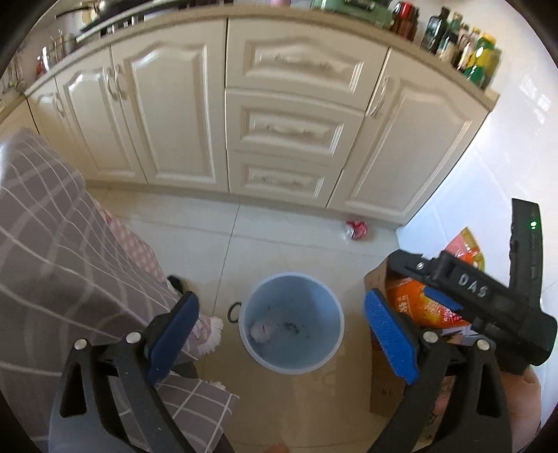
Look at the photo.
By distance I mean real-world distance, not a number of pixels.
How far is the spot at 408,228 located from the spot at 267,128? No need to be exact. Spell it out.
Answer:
thirty inches
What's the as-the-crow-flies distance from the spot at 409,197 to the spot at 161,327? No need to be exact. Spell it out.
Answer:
thirty-six inches
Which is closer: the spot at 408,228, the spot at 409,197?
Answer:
the spot at 409,197
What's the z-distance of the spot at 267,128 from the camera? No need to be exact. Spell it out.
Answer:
twenty-four inches
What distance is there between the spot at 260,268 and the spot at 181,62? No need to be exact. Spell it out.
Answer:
thirty inches
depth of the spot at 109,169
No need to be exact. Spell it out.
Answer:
thirty inches
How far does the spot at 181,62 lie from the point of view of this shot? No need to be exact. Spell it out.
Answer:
sixteen inches
